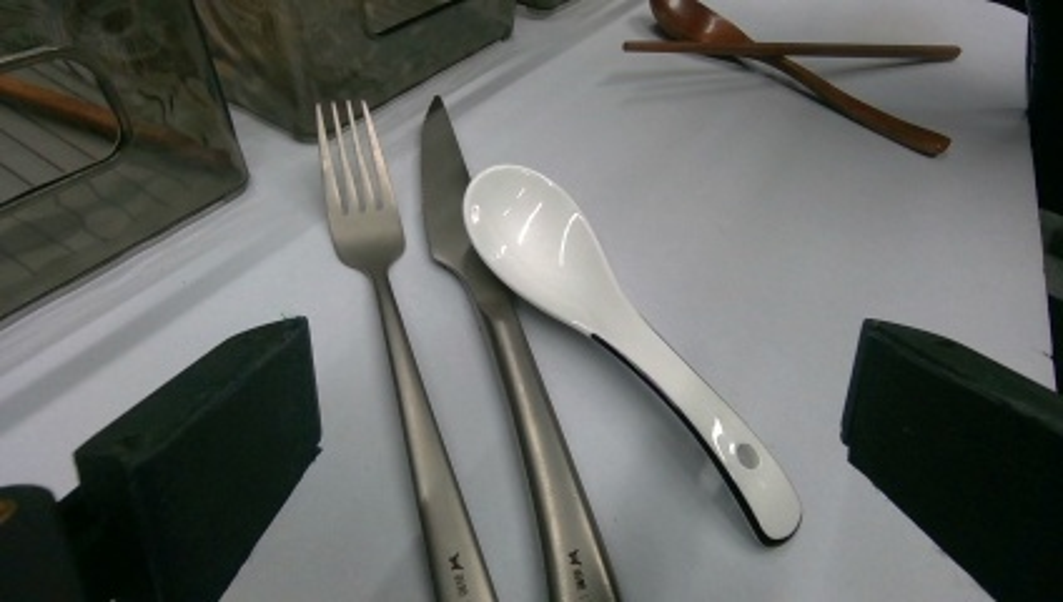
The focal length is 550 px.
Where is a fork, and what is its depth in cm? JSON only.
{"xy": [364, 209], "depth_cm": 19.2}
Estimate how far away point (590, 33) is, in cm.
31.7
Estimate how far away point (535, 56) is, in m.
0.290
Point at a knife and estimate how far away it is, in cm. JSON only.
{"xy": [570, 528], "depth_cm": 12.5}
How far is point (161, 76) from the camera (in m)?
0.153
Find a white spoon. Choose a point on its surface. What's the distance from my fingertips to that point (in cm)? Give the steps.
Where the fingertips would meet: pixel (577, 337), depth ≈ 11.4 cm
White spoon: pixel (525, 221), depth ≈ 17.6 cm
Forward = object depth - fingertip depth = 17.6 - 11.4 = 6.2 cm
Right of the fingertips ≈ -1.2 cm
Down from the fingertips ≈ -3.3 cm
Straight-line distance = √(forward² + right² + down²) = √(6.2² + (-1.2)² + (-3.3)²) = 7.1 cm
